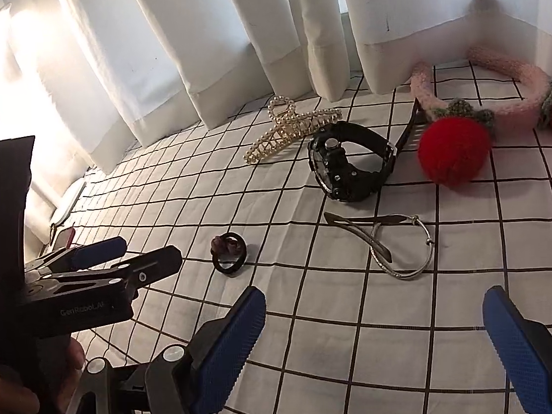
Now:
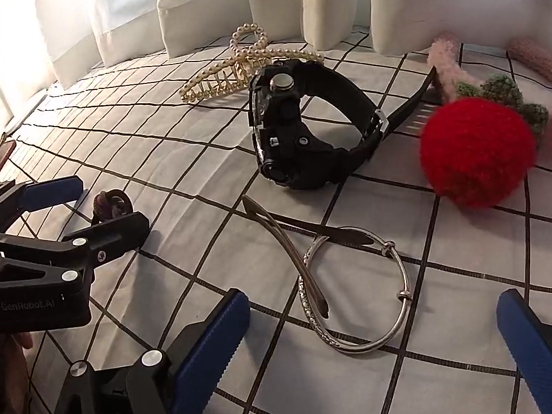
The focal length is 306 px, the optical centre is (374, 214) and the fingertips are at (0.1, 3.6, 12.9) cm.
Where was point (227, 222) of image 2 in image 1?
[316, 231]
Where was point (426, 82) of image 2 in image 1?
[414, 109]
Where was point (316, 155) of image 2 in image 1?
[362, 179]
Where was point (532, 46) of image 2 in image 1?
[485, 51]
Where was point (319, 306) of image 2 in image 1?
[385, 259]
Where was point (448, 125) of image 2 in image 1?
[432, 141]
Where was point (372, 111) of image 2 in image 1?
[385, 144]
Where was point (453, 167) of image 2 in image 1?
[439, 166]
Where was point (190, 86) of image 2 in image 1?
[250, 152]
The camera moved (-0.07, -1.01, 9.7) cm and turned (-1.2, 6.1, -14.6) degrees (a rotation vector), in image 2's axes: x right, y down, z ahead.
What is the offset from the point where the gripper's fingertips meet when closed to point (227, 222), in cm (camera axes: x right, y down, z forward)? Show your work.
Same point in image 1: (316, 231)
Lens distortion: too large to triangulate
Estimated depth ≈ 13.4 cm
Right of the camera ≈ -7.0 cm
Down from the camera ≈ 0.4 cm
From the fingertips = (right, down, depth) - fingertips = (-7.0, 0.4, 13.4) - (0.1, 3.6, 12.9) = (-7.1, -3.2, 0.5) cm
Between the fingers? no
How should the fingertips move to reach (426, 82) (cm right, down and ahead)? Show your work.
Same point in image 1: (414, 109)
Lens distortion: too large to triangulate
Estimated depth ≈ 18.0 cm
Right of the camera ≈ 3.3 cm
Down from the camera ≈ -8.4 cm
From the fingertips = (right, down, depth) - fingertips = (3.3, -8.4, 18.0) - (0.1, 3.6, 12.9) = (3.2, -12.0, 5.1) cm
Between the fingers? no
